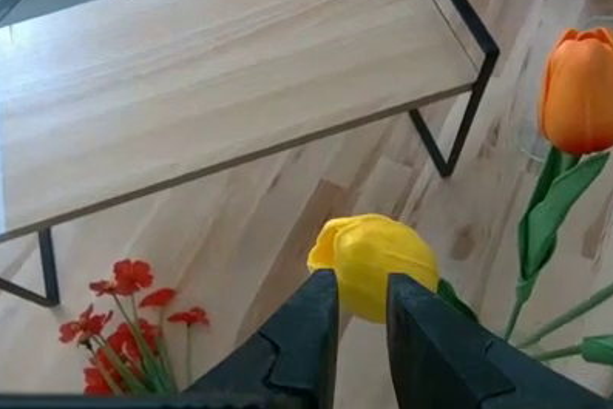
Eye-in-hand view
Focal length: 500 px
What is the depth gap between the gripper fingertips and the yellow tulip at pixel (375, 260), along the approach direction only? Measure in inches. Round it.
2 inches
Please check if the fingers are aligned to the yellow tulip at pixel (375, 260) within 1 inch. True or false?
True
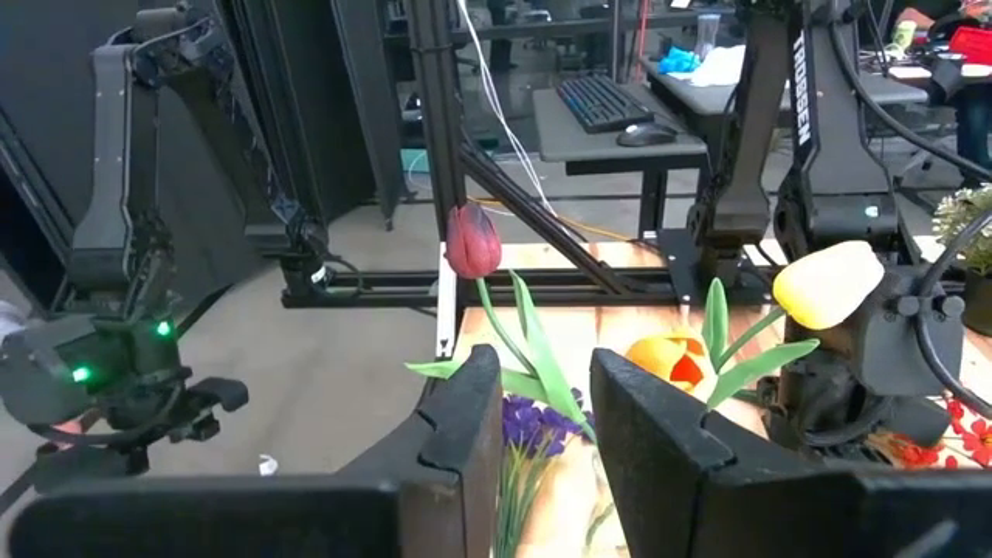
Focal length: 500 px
What is the depth gap between the gripper fingertips and the maroon tulip at pixel (471, 241), along the approach direction only? Measure in inches. Round it.
8 inches
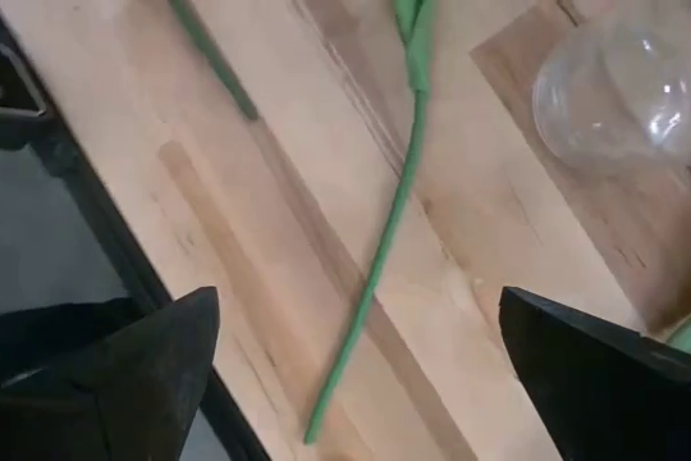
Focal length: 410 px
What is the depth gap between the gripper fingertips and the empty vase at pixel (626, 88), along the approach direction only? Measure in inches. Round it.
3 inches
